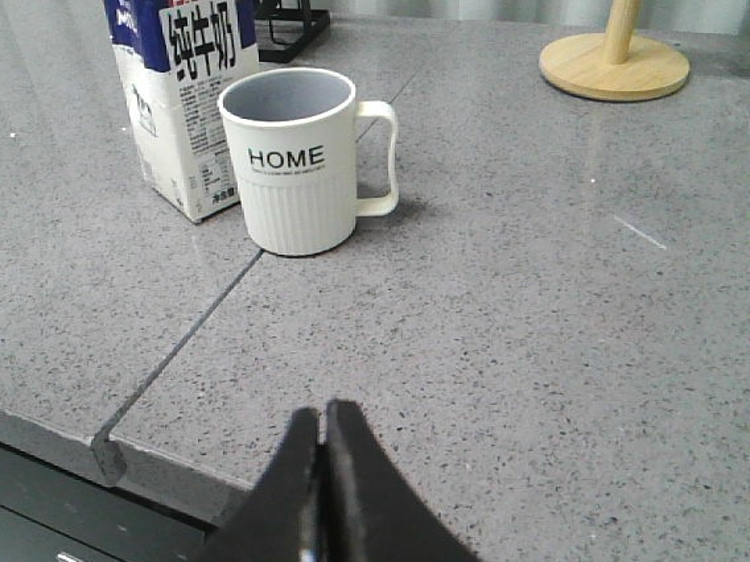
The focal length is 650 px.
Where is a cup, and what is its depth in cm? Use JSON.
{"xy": [293, 206], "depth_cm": 39.6}
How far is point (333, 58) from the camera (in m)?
0.683
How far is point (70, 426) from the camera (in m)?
0.330
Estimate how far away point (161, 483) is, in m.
0.326
